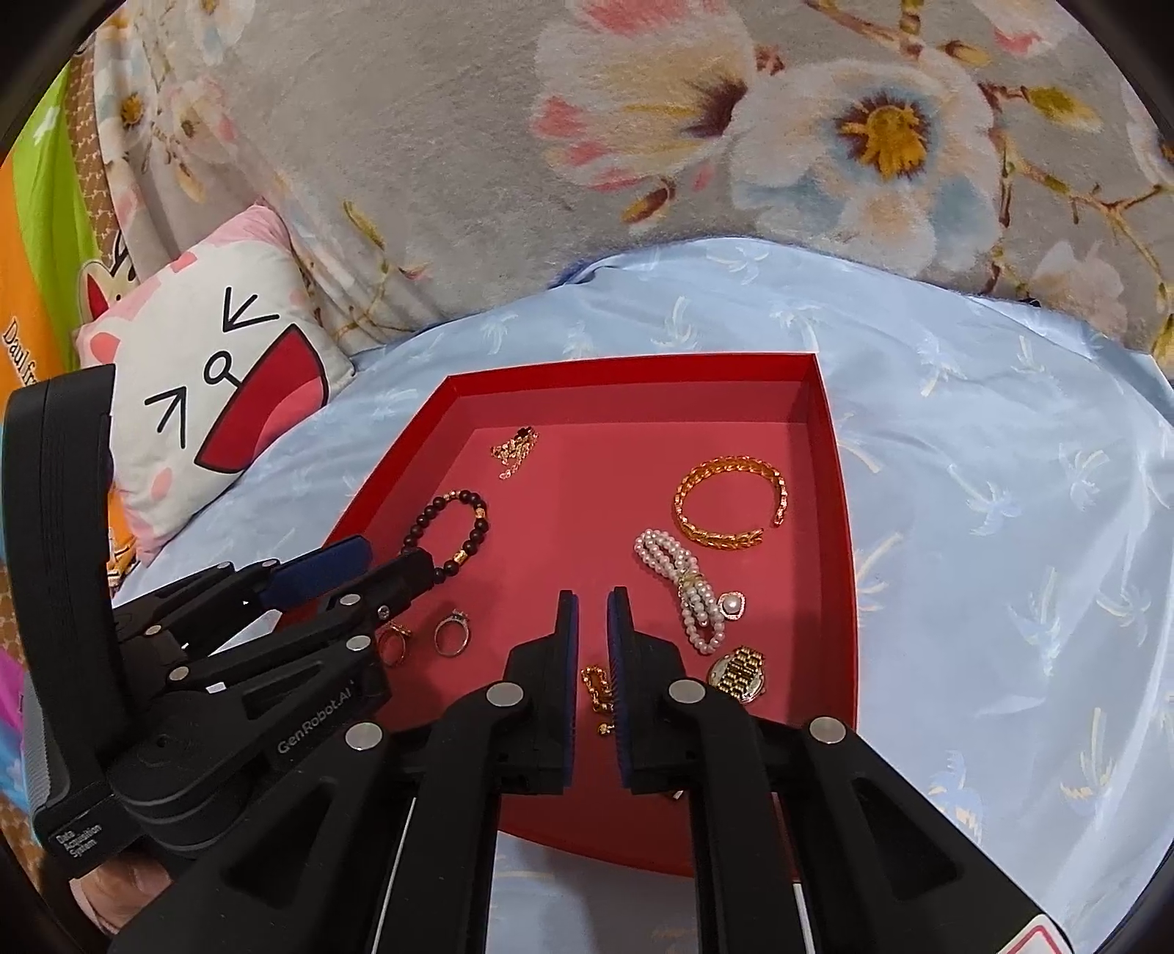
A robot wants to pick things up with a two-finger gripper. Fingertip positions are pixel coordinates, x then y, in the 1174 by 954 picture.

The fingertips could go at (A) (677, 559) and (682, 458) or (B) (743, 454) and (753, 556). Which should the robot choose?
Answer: B

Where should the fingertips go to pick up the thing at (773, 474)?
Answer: [[726, 450], [744, 564]]

